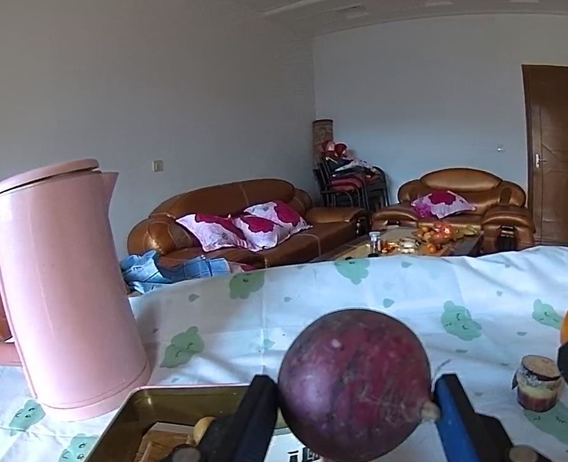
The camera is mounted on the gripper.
[request] Find the distance between the point at (x=511, y=390) and the point at (x=308, y=36). Give it in m.
[reply] 5.20
[request] Depth-wise, which is further back, the point at (x=117, y=271) or the point at (x=394, y=148)?
[reply] point at (x=394, y=148)
[request] Is the point at (x=308, y=36) at a shallower depth than the point at (x=511, y=390)?
[reply] no
[request] depth from camera for the point at (x=288, y=455)
Give it in m.
[reply] 0.23
[request] What's the distance from my viewpoint to the point at (x=137, y=93), in m?
[reply] 2.70
[request] Checking: how far is the point at (x=529, y=153) from my camera right now, in m?
[reply] 3.54
